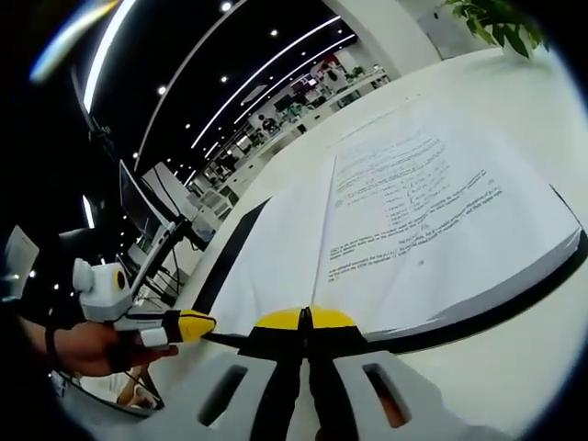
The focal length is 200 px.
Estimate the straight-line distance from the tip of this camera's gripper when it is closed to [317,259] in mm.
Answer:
49

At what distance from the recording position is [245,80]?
4.01m

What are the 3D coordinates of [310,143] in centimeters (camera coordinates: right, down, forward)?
(3.5, -28.0, 62.8)

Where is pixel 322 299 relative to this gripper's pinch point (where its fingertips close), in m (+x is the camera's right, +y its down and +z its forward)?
(0.010, -0.011, 0.001)

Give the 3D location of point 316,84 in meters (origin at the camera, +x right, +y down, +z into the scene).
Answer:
(0.402, -3.642, 4.053)

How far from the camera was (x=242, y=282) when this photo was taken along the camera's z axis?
228mm

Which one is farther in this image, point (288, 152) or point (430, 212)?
point (288, 152)

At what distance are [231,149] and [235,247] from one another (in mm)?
5644

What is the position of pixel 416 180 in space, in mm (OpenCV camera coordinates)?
(98, -38, 141)

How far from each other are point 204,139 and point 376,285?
6.07m

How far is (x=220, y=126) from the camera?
4.92 meters

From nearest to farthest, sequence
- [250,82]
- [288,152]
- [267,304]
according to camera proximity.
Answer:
[267,304], [288,152], [250,82]

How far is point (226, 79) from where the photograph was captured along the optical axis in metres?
3.47

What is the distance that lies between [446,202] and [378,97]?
2.112 ft

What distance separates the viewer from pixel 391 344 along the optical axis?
80mm

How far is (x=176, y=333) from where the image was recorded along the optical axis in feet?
0.54

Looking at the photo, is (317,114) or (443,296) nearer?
(443,296)

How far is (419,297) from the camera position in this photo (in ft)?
0.26

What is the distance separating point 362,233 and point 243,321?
13.7 centimetres

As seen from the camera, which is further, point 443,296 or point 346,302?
point 346,302

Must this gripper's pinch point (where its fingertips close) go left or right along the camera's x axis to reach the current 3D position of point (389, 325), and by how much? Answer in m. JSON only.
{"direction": "right", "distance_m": 0.041}

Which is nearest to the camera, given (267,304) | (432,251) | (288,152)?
(432,251)

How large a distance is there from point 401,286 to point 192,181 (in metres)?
5.93

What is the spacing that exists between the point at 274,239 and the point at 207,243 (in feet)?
1.66

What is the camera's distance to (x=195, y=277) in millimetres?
429

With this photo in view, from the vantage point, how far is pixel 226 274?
0.30 m

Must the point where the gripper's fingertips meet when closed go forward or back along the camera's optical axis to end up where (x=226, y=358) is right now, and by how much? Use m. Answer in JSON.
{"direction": "back", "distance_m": 0.071}
